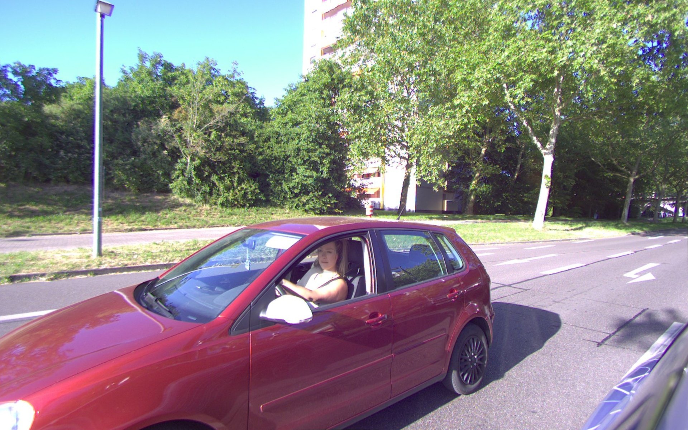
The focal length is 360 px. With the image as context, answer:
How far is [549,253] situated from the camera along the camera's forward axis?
13025 millimetres

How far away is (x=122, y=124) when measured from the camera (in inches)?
788

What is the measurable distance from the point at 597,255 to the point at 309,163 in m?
15.5

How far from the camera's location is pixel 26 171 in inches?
675

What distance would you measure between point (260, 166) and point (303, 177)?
8.83 ft

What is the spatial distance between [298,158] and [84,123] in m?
11.4

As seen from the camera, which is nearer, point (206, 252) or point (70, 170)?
point (206, 252)

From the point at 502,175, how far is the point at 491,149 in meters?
3.18

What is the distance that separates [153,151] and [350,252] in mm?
19481

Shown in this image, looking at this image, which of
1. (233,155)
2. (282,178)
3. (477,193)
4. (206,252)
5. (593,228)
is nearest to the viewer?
(206,252)

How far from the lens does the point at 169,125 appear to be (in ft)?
61.5

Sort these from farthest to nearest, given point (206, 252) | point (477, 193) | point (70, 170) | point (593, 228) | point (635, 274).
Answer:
point (477, 193)
point (593, 228)
point (70, 170)
point (635, 274)
point (206, 252)

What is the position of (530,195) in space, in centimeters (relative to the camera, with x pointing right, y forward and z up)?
(2080, 3881, 160)

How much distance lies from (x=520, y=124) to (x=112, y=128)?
2790cm

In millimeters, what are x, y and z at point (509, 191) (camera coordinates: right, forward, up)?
(18288, 38390, 1963)

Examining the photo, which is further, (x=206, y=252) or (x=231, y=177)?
(x=231, y=177)

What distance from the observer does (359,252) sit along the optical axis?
4.13 m

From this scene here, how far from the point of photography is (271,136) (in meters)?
23.1

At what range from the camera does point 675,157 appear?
42242mm

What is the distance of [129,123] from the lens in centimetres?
2126

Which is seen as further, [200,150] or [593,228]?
[593,228]

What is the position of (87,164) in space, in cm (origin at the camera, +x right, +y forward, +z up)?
(-1304, 1842, 232)

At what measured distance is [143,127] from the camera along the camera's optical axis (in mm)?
19295
